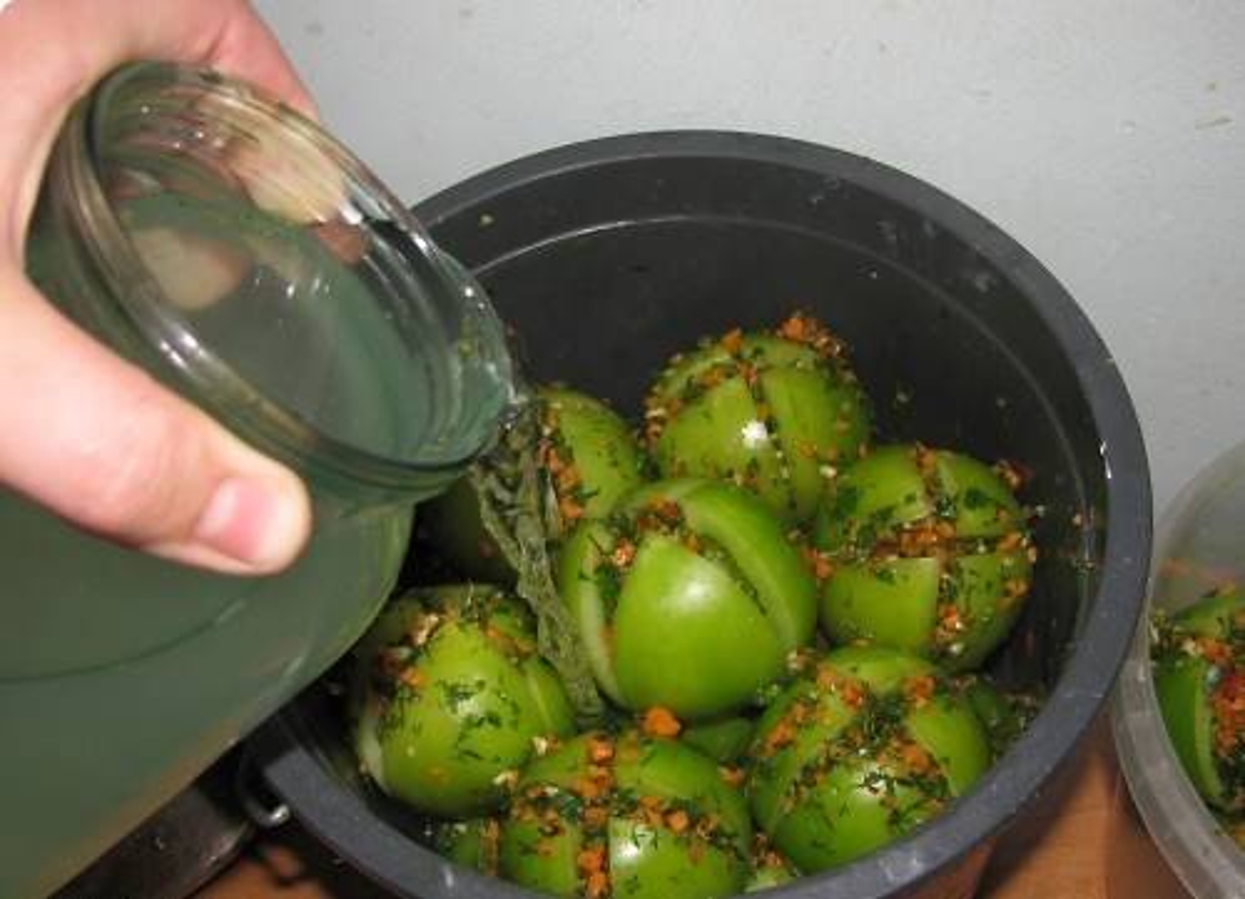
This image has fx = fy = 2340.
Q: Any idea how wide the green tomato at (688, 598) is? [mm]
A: Somewhere near 68mm.
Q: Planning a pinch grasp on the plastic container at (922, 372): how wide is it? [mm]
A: 214mm, roughly.
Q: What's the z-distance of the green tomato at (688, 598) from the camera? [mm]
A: Maybe 606mm.
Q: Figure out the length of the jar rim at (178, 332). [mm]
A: Roughly 97mm.
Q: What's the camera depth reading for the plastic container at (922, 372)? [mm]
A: Around 663mm.
